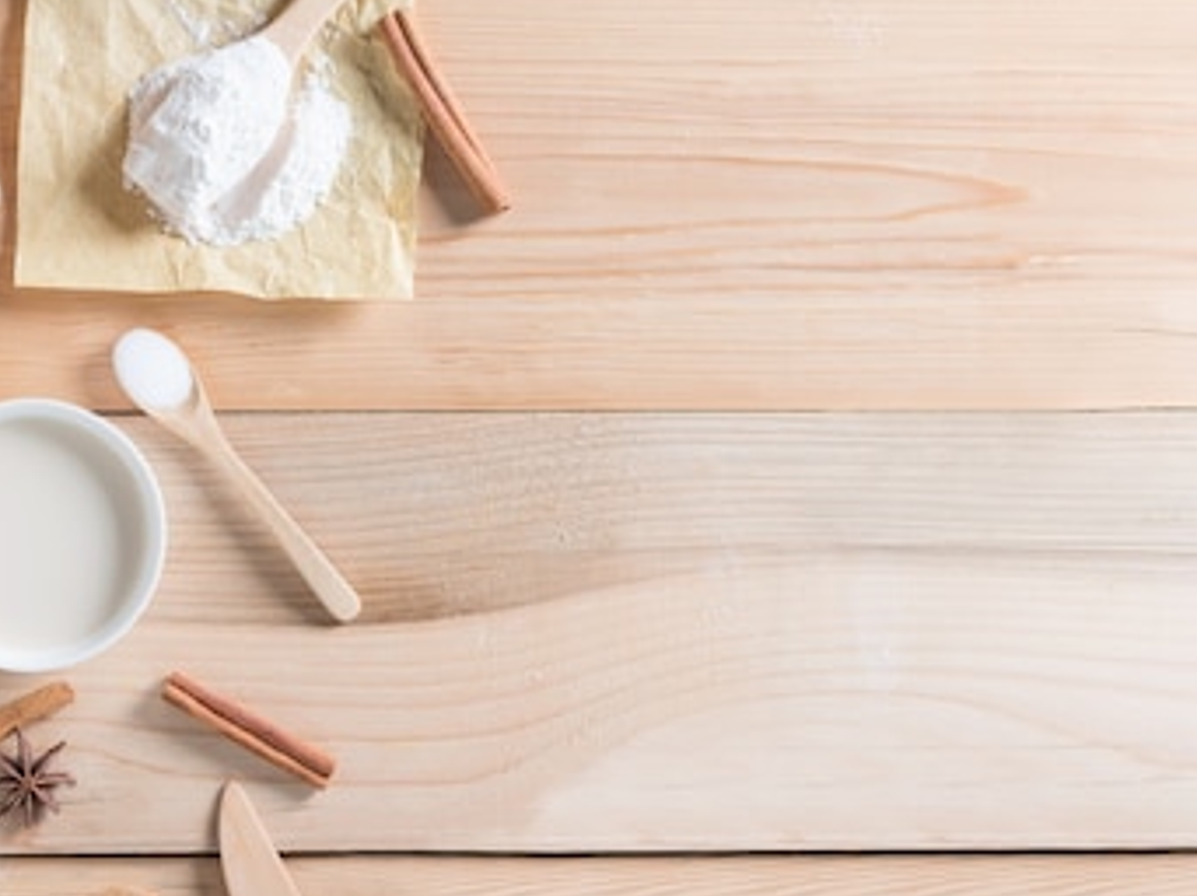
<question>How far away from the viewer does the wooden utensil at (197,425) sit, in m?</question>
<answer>0.927 m</answer>
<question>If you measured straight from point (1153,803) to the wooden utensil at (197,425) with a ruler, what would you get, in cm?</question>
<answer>31.1 cm</answer>
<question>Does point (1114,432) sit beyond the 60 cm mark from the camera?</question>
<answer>yes</answer>
